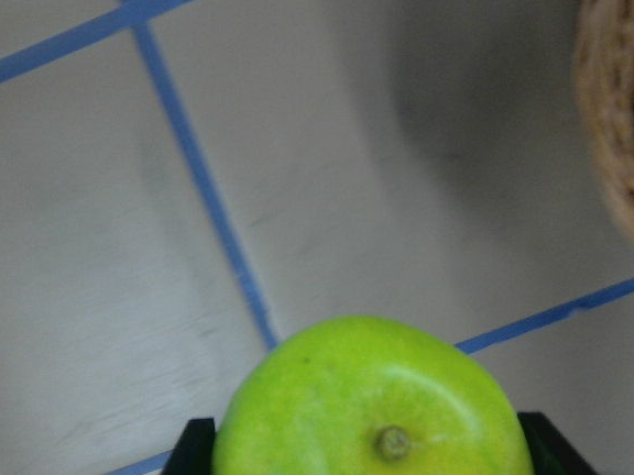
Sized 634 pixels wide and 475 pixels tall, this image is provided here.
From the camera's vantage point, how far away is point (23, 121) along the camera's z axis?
0.260 m

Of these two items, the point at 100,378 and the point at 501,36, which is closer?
the point at 501,36

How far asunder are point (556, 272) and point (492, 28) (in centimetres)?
14.2

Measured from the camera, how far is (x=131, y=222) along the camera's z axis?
0.277 m

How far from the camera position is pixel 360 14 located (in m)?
0.254

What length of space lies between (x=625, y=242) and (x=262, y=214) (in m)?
0.210

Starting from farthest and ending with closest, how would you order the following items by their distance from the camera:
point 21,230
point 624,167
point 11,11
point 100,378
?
1. point 100,378
2. point 21,230
3. point 11,11
4. point 624,167

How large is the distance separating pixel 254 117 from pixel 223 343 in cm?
13.0

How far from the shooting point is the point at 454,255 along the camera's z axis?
0.291 meters

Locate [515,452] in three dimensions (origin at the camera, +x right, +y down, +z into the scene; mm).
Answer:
(50, 55, 128)

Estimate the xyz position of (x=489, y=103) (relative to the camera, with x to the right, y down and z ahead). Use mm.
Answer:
(90, -70, 268)

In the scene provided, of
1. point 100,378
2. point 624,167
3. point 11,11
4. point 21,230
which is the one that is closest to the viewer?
point 624,167

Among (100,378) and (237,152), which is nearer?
(237,152)

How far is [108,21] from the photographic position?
0.817 feet

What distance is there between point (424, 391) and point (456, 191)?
173 millimetres

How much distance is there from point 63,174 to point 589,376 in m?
0.330

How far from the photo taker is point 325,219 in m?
0.281

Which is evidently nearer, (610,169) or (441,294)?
(610,169)

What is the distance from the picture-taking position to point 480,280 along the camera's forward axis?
29.6 cm

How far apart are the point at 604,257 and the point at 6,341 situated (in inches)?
13.69

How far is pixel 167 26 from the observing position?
0.823 ft

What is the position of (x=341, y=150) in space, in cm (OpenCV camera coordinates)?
(1.3, -4.6, 27.1)

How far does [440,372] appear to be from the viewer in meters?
0.133
